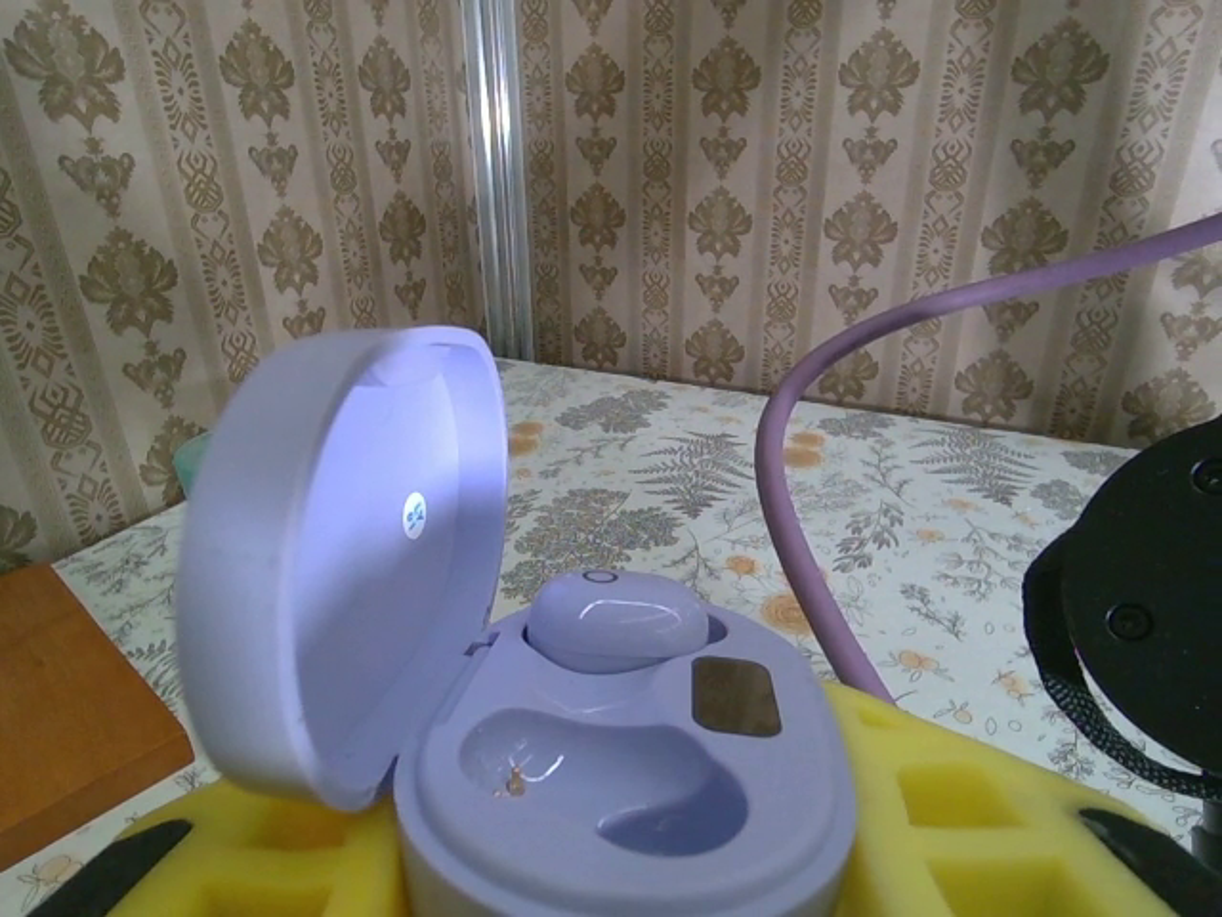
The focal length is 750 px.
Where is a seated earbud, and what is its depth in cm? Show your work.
Position in the image: (621, 619)
Endpoints: (526, 622), (707, 622)
Size in the image = 707 - 526 = 181 px
Real size ≈ 2.1 cm
Distance from the camera = focal length · real size / size in the image = 750 · 2.1 / 181 = 8.7 cm
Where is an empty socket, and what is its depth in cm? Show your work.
Position in the image: (575, 755)
Endpoints: (460, 768), (745, 800)
Size in the image = √((745 - 460)² + (800 - 768)²) = 287 px
Real size ≈ 2.4 cm
Distance from the camera = focal length · real size / size in the image = 750 · 2.4 / 287 = 6.3 cm
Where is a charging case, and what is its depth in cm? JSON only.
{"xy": [631, 805], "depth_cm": 6.5}
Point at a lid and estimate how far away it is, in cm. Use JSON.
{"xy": [346, 554], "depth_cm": 7.2}
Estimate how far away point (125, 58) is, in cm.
48.6
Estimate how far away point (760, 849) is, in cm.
5.4
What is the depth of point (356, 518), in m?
0.074
